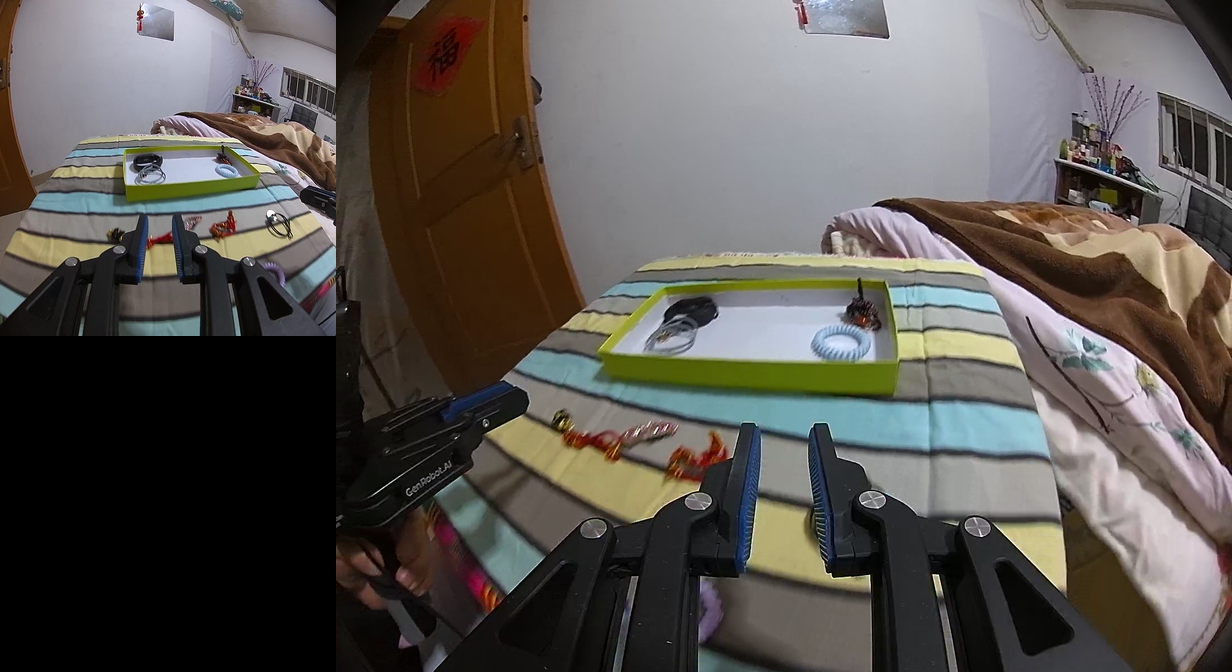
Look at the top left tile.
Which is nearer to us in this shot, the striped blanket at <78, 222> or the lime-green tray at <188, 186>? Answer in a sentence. Between the striped blanket at <78, 222> and the lime-green tray at <188, 186>, the one that comes first in depth is the striped blanket.
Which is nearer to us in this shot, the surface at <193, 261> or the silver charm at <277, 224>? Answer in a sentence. Between the surface at <193, 261> and the silver charm at <277, 224>, the one that comes first in depth is the surface at <193, 261>.
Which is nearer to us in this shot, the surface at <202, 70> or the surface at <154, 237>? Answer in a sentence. Between the surface at <202, 70> and the surface at <154, 237>, the one that comes first in depth is the surface at <154, 237>.
